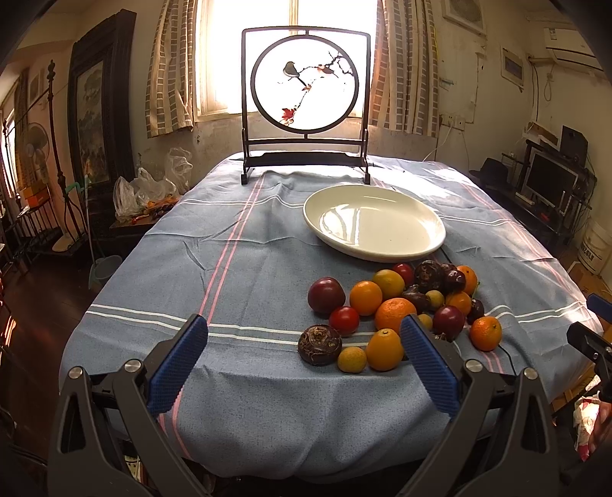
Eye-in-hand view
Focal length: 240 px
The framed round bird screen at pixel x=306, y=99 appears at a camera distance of 551 mm.
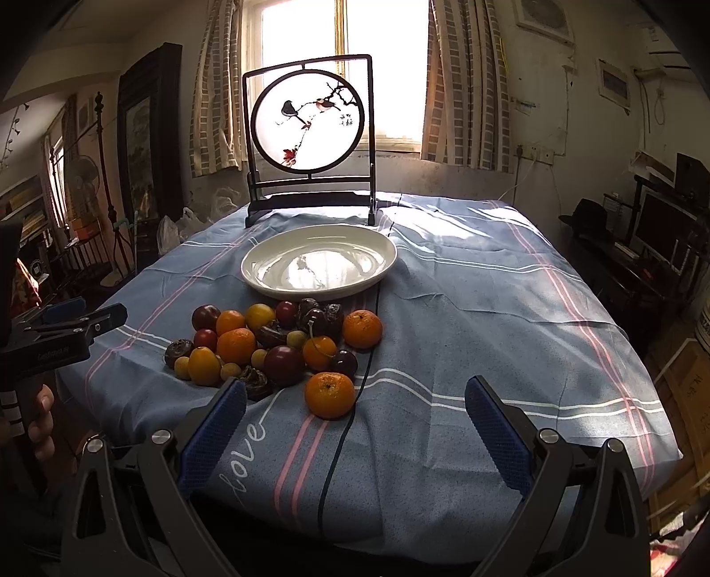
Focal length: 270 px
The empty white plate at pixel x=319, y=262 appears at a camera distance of 467 mm.
